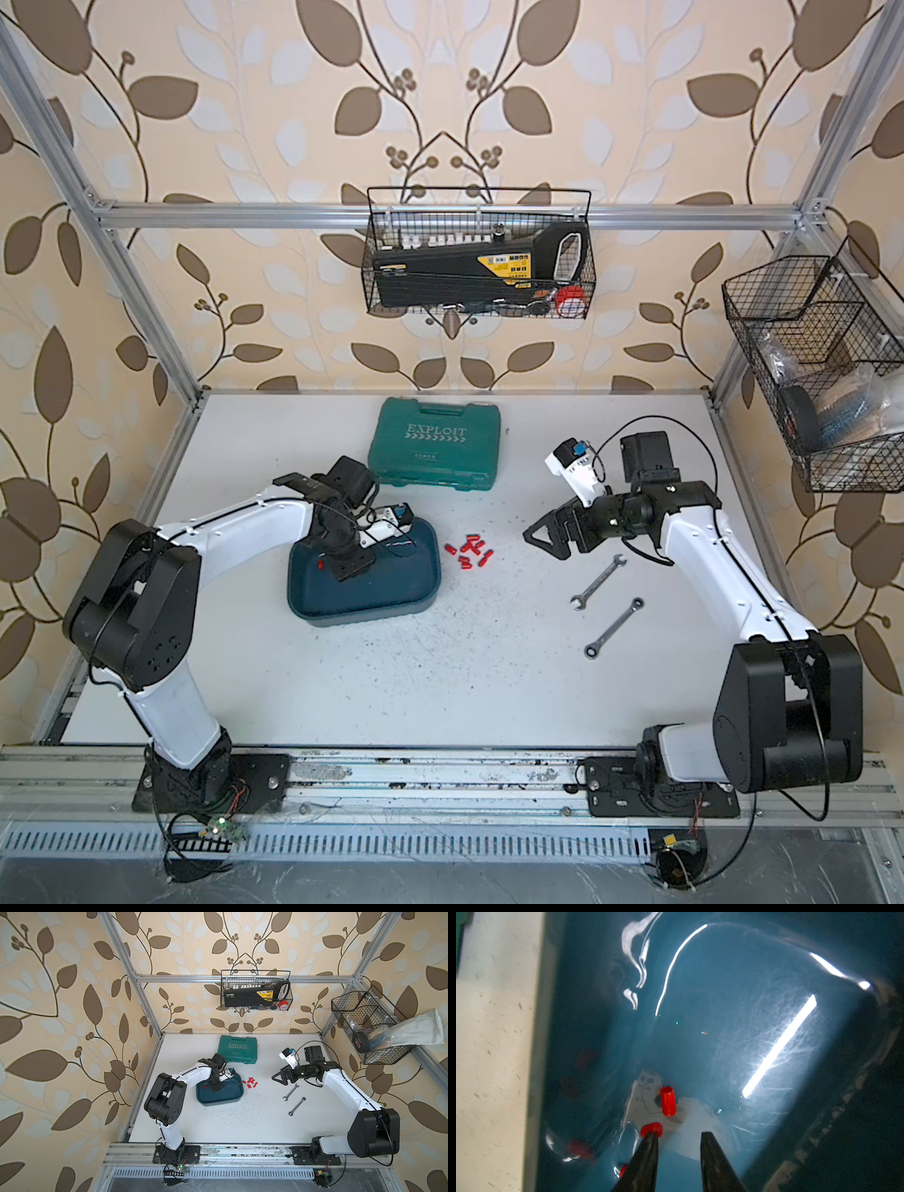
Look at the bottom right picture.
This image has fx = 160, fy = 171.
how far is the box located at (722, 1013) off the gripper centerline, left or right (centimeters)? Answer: 2.8 to the right
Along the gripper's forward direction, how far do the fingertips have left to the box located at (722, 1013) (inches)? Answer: 1.4
